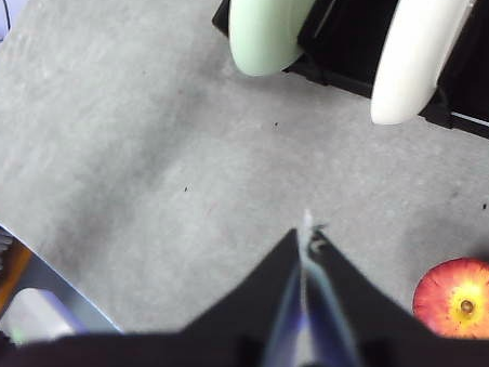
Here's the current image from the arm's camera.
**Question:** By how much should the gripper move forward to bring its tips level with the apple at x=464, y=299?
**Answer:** 0.140 meters

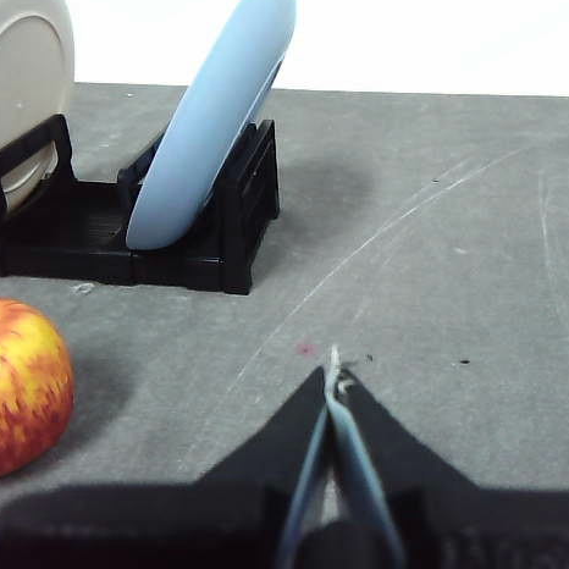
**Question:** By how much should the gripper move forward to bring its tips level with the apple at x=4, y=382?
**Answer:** 0.069 meters

